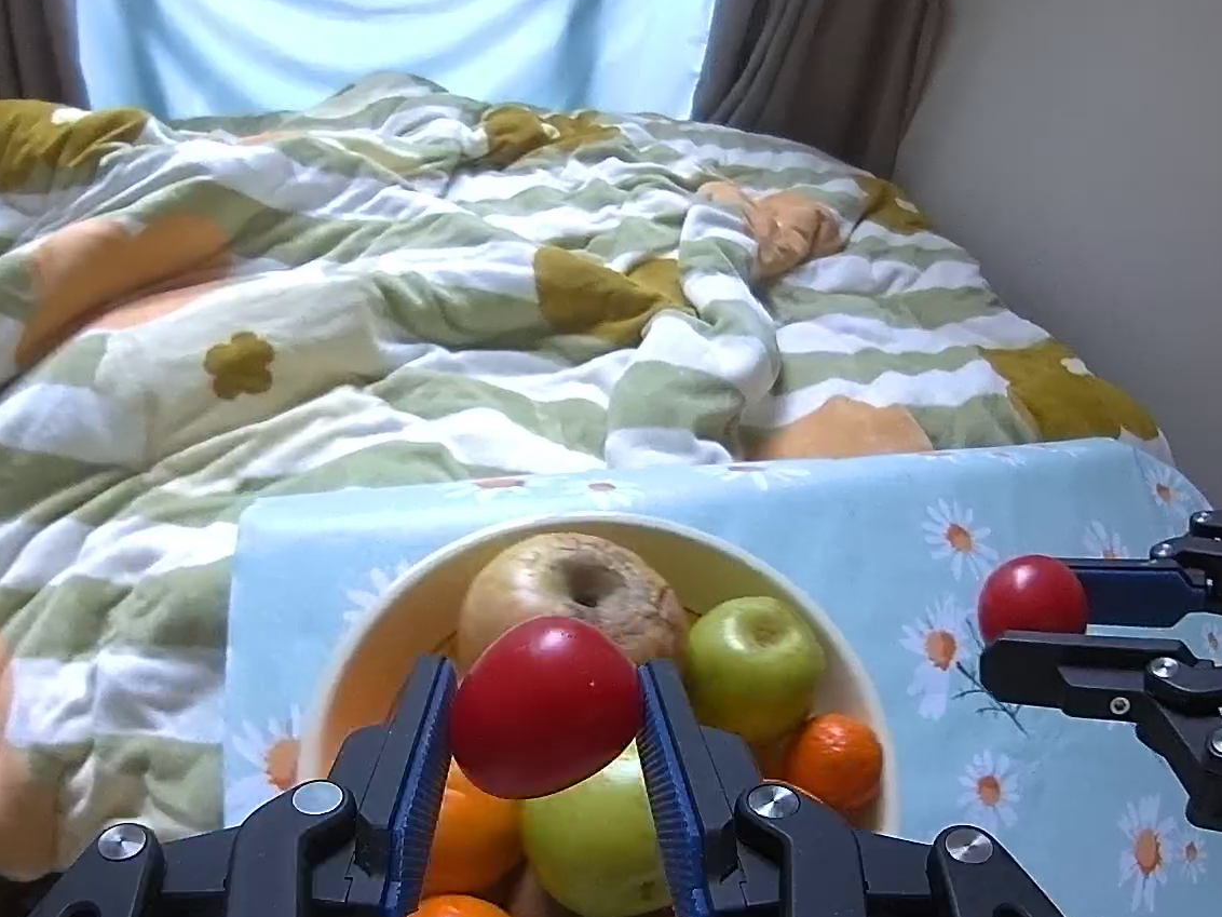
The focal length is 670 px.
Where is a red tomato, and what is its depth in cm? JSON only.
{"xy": [548, 704], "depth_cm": 10.2}
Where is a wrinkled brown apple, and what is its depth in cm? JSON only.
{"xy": [554, 572], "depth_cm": 19.8}
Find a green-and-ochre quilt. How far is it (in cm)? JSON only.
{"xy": [788, 305], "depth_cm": 76.7}
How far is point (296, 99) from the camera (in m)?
1.099
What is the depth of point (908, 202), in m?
0.998
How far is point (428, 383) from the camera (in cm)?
57.4
